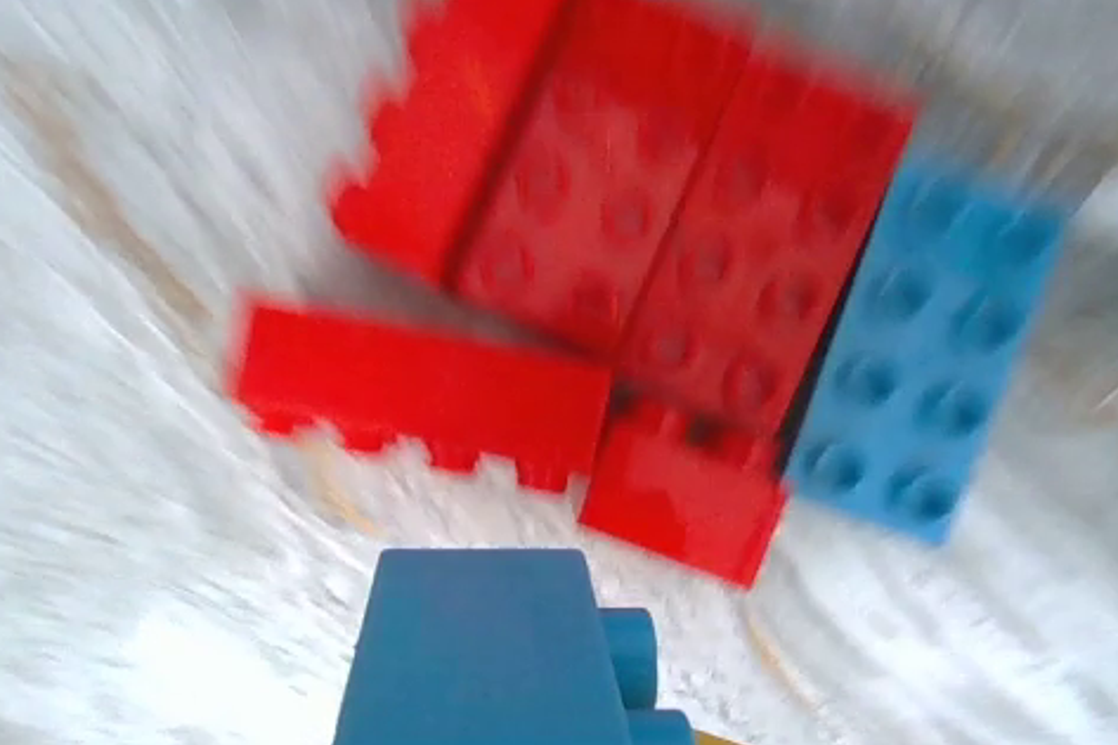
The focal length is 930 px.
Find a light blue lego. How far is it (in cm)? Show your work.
Position in the image: (923, 370)
Edge pixels: (859, 518), (987, 187)
Apparent size = √((987 - 859)² + (518 - 187)²) = 355 px
Actual size ≈ 6.2 cm
Distance = focal length × actual size / apparent size = 930 × 6.2 / 355 = 16.2 cm
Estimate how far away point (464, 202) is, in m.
0.15
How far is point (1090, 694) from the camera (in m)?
0.18
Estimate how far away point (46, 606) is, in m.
0.19
